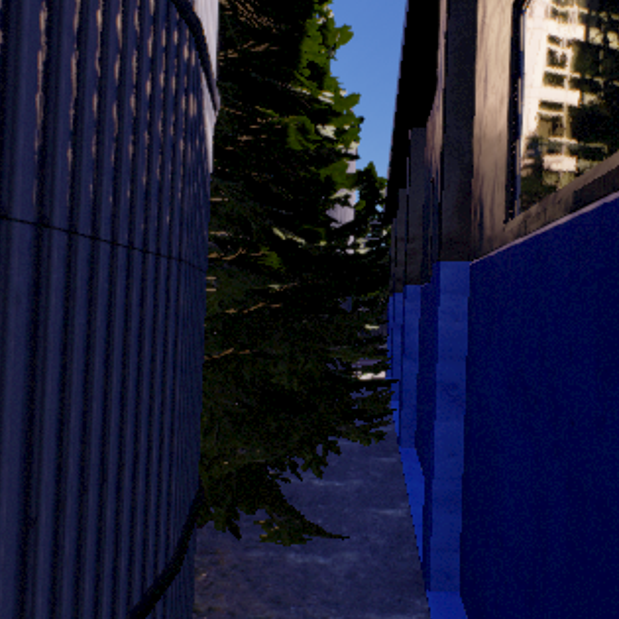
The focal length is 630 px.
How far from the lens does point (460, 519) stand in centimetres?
941

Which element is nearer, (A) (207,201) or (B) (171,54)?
(B) (171,54)

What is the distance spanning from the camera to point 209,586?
395 inches

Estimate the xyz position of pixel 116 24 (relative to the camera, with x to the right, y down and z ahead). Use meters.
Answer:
(-0.75, -1.15, 2.69)

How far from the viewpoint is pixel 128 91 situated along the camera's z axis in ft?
9.34

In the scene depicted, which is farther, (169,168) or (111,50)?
(169,168)

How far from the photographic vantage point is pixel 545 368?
503cm

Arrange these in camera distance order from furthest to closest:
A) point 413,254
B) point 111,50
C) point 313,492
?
1. point 413,254
2. point 313,492
3. point 111,50

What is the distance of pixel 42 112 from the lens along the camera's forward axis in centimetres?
219

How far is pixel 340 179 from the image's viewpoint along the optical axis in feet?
49.7

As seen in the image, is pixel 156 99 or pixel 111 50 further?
pixel 156 99

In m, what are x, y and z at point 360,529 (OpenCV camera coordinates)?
(1.09, 4.28, 12.34)

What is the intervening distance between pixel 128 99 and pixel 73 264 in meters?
0.86

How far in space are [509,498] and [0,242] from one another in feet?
18.1

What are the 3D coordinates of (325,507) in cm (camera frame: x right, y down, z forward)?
(45, 425, 1372)

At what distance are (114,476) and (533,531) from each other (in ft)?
12.6

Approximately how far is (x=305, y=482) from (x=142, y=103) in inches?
541

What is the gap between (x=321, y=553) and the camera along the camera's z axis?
1121 cm

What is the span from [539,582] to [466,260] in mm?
5350

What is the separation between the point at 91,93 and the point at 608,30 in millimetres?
3515

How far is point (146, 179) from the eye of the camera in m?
3.10

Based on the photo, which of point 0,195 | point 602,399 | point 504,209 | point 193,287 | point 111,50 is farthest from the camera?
point 504,209

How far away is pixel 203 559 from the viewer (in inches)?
438
